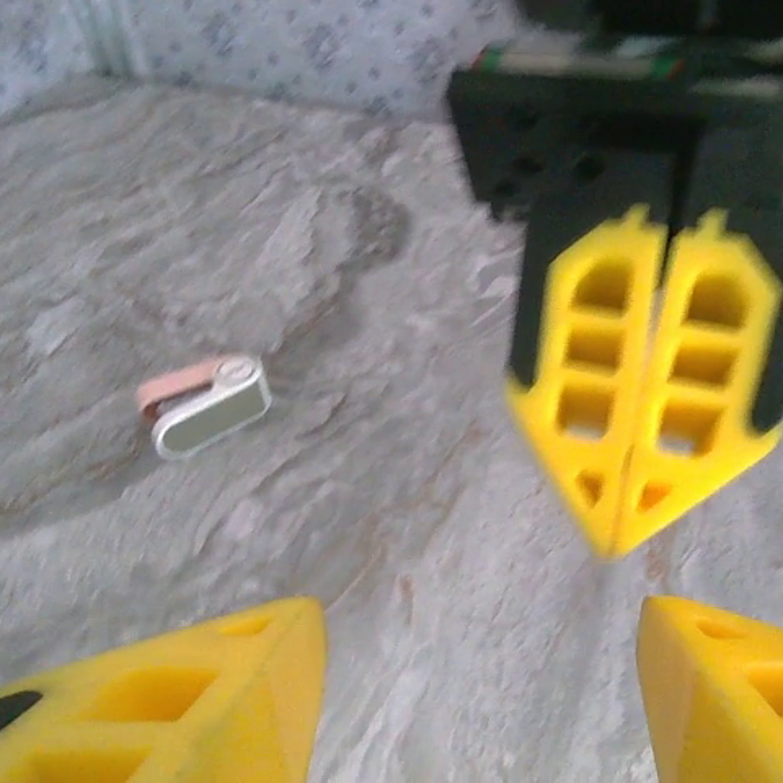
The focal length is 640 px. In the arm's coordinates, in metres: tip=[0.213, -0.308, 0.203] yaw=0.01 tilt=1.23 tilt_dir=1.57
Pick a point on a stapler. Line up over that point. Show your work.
Stapler: pixel (207, 410)
Spot straight below the gripper: below the picture
Gap right in the picture ~ -0.139 m
Gap up in the picture ~ 0.186 m
Picture right, in the arm's axes = (cos(yaw), sin(yaw)) = (cos(0.01), sin(0.01)) = (1.000, 0.010)
Picture up, in the arm's axes = (-sin(yaw), cos(yaw)) = (-0.010, 1.000)
Move = gap right * picture right + gap up * picture up = -0.139 * (1.000, 0.010) + 0.186 * (-0.010, 1.000) = (-0.141, 0.185) m
Target = tip + move = (0.213, -0.308) + (-0.141, 0.185) = (0.072, -0.123) m
Length of the move = sqrt((-0.141)**2 + 0.185**2) = 0.233 m
Lined up to begin with (within 0.02 m)? 0.233 >= 0.02, so no
